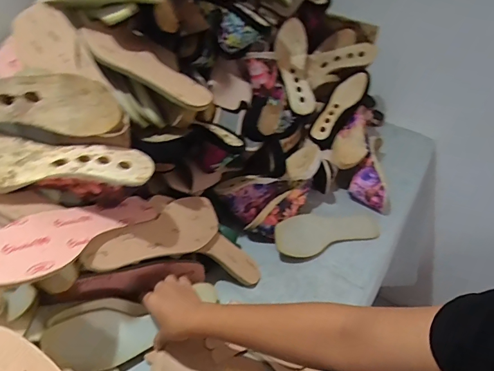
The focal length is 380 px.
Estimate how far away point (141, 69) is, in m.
0.56
